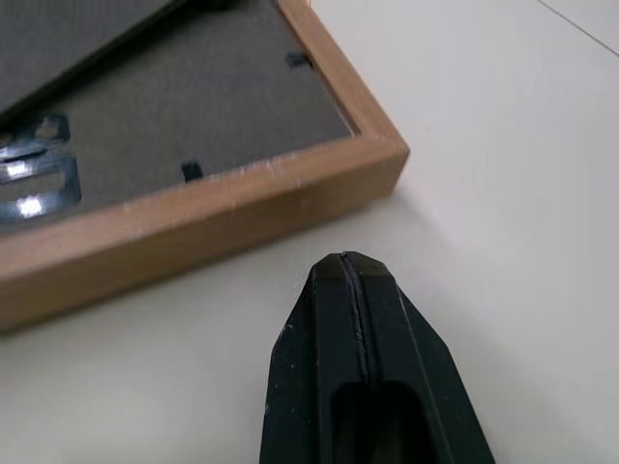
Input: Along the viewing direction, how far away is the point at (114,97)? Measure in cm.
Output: 12.2
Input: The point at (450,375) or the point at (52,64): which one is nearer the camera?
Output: point at (450,375)
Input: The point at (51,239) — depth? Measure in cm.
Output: 9.3
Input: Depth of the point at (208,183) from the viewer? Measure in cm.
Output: 10.4
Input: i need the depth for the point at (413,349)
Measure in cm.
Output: 6.0
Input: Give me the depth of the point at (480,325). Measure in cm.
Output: 11.4
